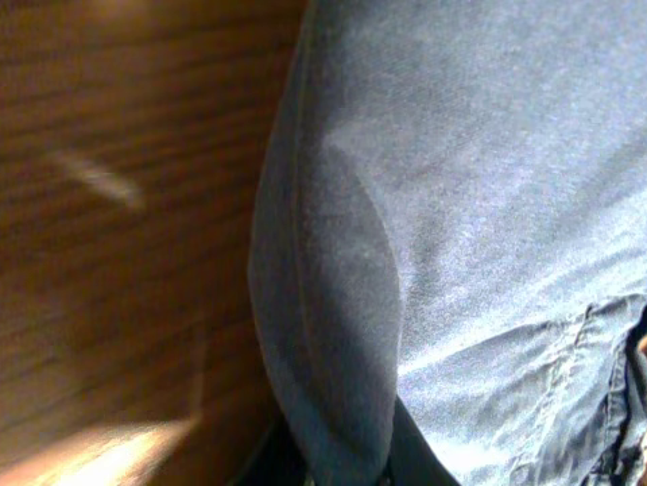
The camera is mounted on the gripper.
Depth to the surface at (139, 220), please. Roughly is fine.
Approx. 7 centimetres.
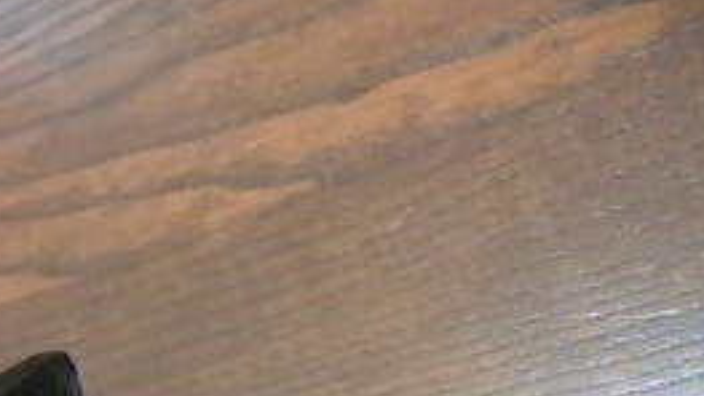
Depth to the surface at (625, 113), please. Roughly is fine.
Approx. 21 centimetres.
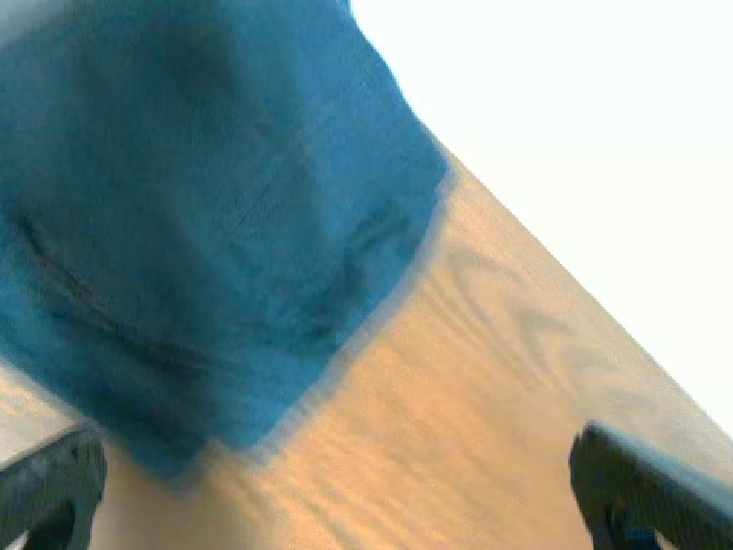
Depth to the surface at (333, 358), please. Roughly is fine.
Approx. 34 centimetres.
